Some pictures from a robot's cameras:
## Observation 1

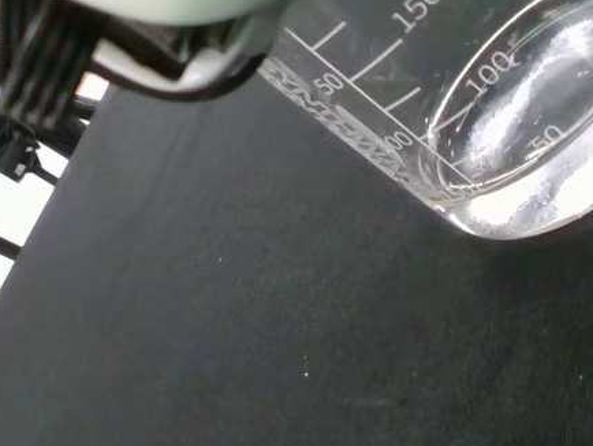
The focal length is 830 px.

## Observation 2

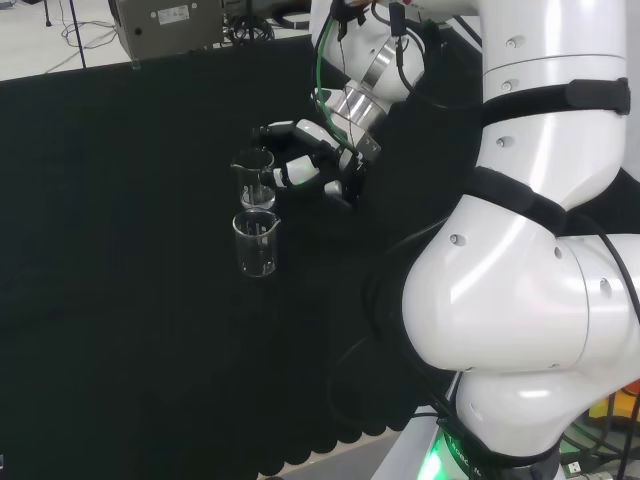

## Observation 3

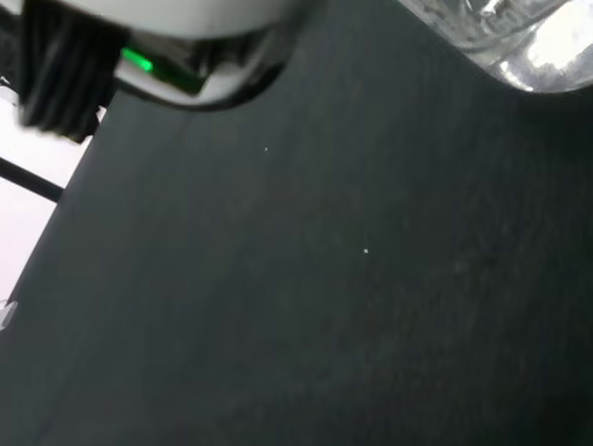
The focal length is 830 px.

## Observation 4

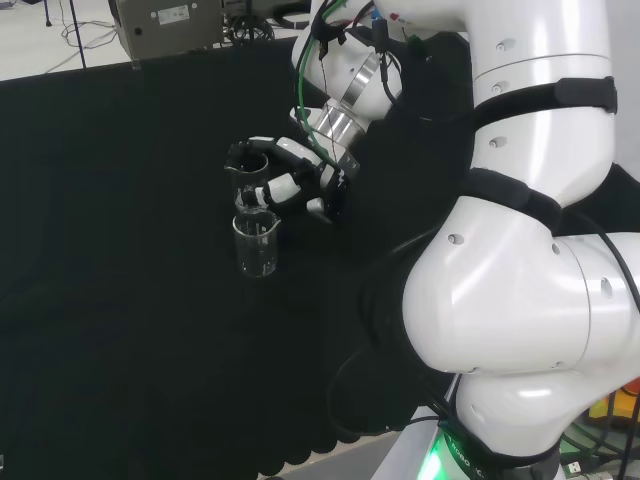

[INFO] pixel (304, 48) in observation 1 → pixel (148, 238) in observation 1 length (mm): 246
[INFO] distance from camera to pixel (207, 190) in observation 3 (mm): 293
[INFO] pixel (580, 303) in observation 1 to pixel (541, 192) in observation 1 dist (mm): 22
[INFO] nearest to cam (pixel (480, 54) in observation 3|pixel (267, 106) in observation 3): pixel (480, 54) in observation 3
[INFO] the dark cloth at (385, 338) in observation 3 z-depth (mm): 150
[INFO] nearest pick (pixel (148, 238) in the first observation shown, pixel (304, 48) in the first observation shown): pixel (304, 48) in the first observation shown
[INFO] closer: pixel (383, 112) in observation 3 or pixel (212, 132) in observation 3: pixel (383, 112) in observation 3
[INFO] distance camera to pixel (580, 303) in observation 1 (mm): 151
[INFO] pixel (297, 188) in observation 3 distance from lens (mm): 224
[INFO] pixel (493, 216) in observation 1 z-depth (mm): 166
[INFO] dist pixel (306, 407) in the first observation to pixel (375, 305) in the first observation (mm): 30
